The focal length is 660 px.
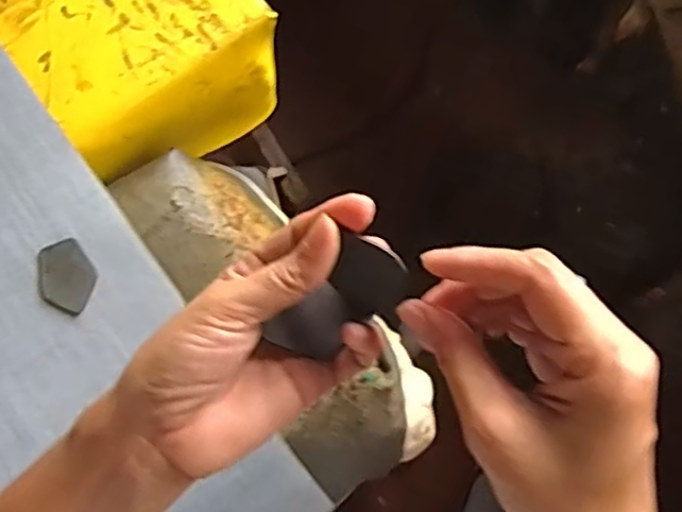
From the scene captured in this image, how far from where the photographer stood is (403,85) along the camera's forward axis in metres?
1.333

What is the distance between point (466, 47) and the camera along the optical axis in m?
1.239

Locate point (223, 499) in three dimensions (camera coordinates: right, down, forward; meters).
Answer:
(-0.082, 0.165, 0.473)

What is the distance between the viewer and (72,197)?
0.508m

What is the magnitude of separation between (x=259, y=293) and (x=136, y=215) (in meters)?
0.283

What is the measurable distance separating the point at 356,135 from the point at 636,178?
583mm

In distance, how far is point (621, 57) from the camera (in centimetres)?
125.0

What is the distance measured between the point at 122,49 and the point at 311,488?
37.7 centimetres

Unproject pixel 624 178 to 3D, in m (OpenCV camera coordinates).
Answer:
(0.577, -0.164, 1.355)

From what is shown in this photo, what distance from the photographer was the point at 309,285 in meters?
0.265

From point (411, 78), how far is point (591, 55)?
373 millimetres

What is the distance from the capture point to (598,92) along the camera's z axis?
1.277m

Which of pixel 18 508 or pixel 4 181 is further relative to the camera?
pixel 4 181

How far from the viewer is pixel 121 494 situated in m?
0.276

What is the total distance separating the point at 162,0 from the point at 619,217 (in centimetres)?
111.5

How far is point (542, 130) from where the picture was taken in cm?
129.0

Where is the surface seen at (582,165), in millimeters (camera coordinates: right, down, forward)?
(484, -189, 1328)

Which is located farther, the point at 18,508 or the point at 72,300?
the point at 72,300

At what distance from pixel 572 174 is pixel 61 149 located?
1.067 meters

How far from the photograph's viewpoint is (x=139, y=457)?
271mm
